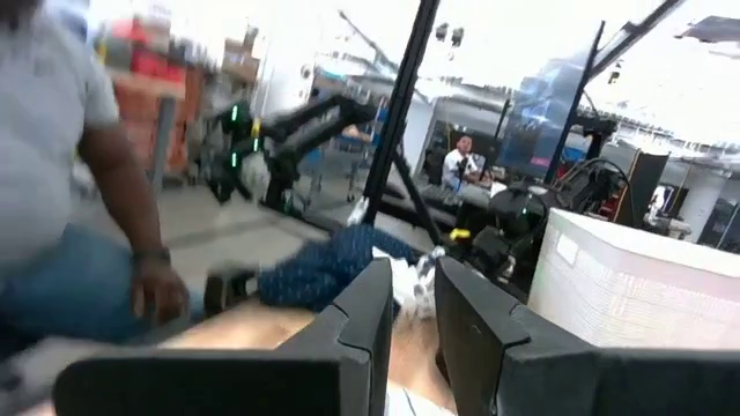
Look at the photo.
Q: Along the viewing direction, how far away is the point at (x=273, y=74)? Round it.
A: 4.5 m
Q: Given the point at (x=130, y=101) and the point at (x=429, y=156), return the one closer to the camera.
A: the point at (x=130, y=101)
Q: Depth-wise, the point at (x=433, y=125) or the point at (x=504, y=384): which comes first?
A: the point at (x=504, y=384)
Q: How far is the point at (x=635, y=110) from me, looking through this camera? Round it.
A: 4.3 m
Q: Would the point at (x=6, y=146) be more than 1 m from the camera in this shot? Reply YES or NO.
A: NO
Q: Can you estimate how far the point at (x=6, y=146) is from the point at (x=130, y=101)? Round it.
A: 2.9 m
